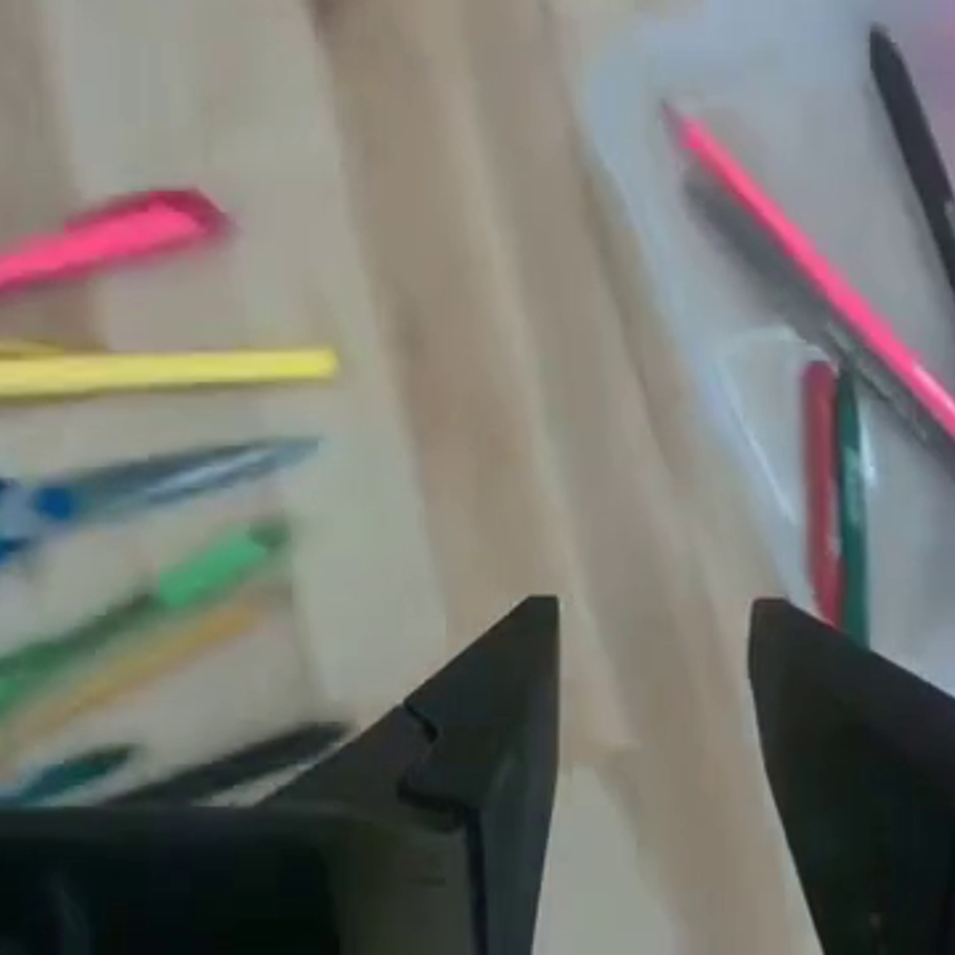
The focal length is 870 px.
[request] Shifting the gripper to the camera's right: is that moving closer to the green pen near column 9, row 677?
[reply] no
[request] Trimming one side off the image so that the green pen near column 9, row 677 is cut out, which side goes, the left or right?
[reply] left
